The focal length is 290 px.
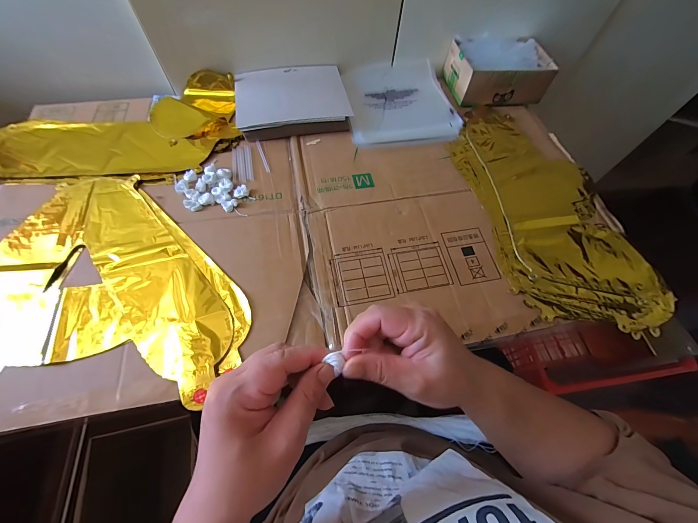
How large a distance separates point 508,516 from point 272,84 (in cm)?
70.9

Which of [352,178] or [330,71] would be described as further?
[330,71]

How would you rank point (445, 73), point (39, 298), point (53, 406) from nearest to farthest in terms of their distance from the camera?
point (53, 406) < point (39, 298) < point (445, 73)

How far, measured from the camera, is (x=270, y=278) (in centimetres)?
41.7

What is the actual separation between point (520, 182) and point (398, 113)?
315 mm

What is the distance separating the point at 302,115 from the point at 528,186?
50.6 cm

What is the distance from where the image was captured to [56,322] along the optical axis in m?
0.372

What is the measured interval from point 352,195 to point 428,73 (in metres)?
0.386

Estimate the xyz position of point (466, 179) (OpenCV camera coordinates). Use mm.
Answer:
(210, -146, 526)

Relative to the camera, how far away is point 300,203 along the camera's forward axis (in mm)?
483

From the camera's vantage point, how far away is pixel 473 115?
0.612 metres

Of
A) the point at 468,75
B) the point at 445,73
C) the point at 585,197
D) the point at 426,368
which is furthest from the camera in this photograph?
the point at 445,73

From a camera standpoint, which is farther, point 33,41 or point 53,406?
point 33,41

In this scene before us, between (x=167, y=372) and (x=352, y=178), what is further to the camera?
(x=352, y=178)

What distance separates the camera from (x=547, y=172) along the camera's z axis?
608 millimetres

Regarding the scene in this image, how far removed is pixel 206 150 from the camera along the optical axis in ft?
1.735

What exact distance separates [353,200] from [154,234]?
1.014 ft

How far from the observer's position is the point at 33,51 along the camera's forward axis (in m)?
0.688

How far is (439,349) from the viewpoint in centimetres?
20.8

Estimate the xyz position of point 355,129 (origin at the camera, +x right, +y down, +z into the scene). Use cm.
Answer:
(1.2, -25.5, 56.8)

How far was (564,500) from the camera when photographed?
239 mm

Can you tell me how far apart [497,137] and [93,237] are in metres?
0.713

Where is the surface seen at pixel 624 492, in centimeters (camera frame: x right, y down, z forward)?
(20.6, 17.3, 22.0)
